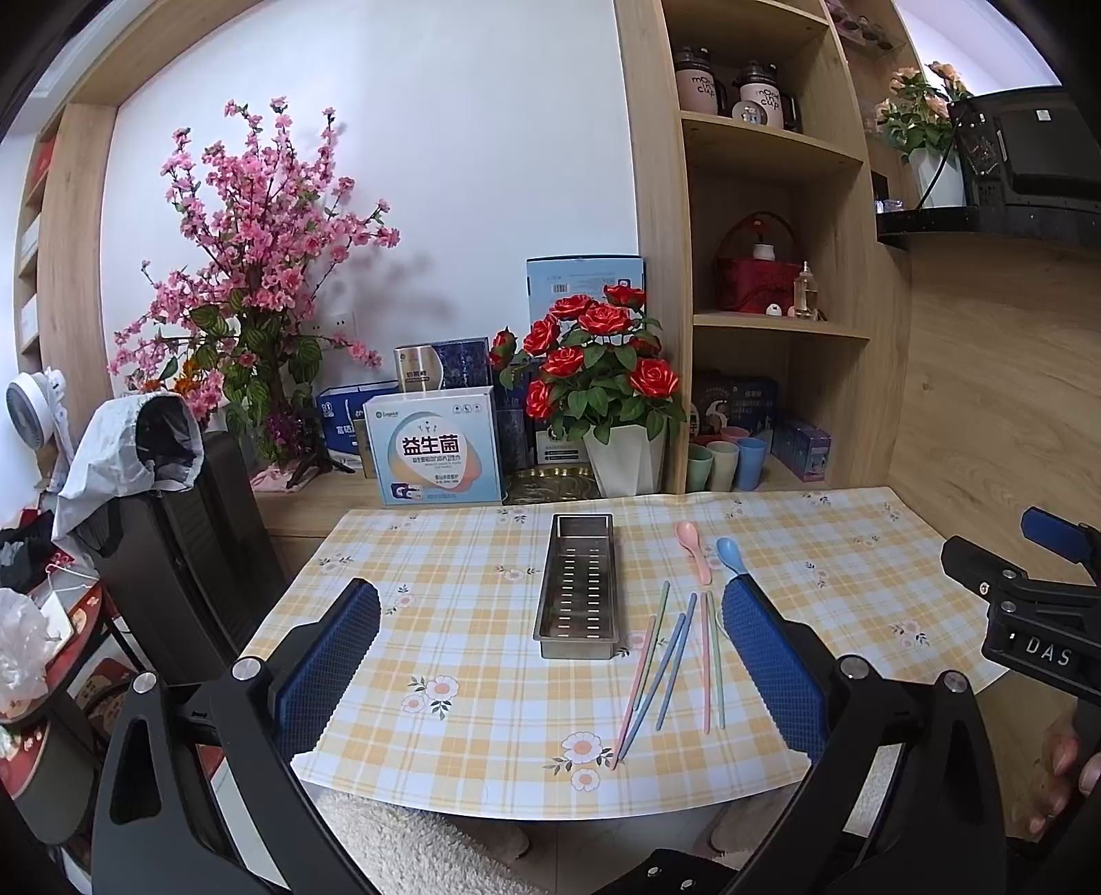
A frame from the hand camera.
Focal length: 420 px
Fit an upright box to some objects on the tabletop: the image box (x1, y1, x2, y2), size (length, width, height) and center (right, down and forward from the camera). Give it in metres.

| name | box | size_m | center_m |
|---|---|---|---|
| metal utensil tray | [533, 514, 619, 660] | [0.277, 0.100, 0.040] | [0.041, 0.181, 0.565] |

